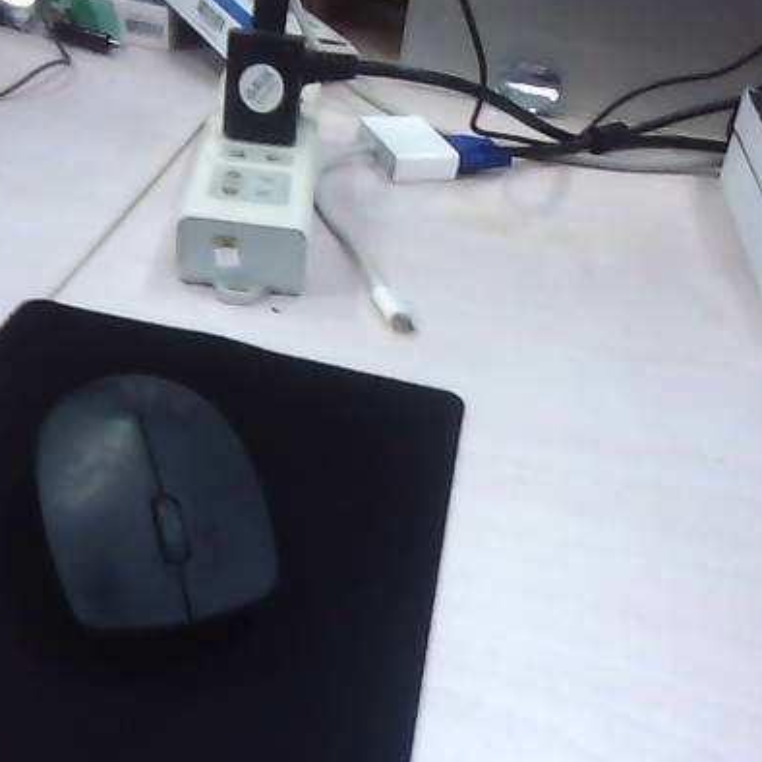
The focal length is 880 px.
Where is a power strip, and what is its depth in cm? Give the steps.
Pixel: (244, 213)
Edge pixels: (186, 183), (312, 200)
Apparent size = √((312 − 186)² + (200 − 183)²) = 127 px
True size ≈ 5.5 cm
Distance from the camera = focal length × true size / apparent size = 880 × 5.5 / 127 = 38.1 cm
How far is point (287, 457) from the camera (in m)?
0.30
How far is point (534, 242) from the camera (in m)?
0.45
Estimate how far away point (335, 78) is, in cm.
42.8
